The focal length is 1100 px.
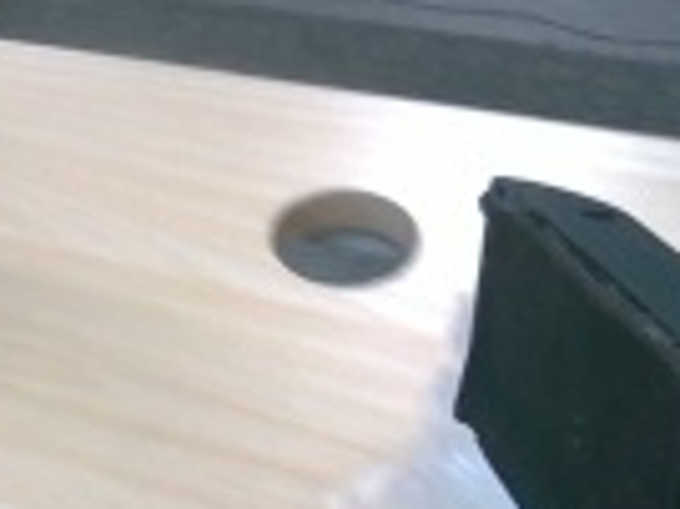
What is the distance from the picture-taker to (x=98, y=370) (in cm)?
33.5

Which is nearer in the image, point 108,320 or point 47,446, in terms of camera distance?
point 47,446

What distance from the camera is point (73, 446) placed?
1.032 ft

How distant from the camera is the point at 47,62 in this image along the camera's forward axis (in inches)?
18.17

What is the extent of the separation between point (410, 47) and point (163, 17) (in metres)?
0.376

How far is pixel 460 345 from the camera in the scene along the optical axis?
0.348m

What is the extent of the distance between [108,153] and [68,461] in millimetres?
145

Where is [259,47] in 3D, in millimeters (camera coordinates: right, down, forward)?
(-119, -301, 1596)

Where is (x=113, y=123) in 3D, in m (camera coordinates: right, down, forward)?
(-0.091, -0.052, 0.430)

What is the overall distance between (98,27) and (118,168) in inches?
50.97

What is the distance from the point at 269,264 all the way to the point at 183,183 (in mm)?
54

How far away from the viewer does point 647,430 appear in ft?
0.269

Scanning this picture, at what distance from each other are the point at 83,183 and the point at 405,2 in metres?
1.348

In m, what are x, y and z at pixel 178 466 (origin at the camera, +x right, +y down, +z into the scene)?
(-0.046, 0.060, 0.311)

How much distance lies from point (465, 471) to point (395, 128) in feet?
0.512

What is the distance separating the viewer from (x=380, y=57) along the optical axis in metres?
1.584

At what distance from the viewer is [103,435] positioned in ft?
1.040

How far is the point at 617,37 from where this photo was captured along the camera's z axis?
1.620 metres

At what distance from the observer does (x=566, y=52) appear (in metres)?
1.592
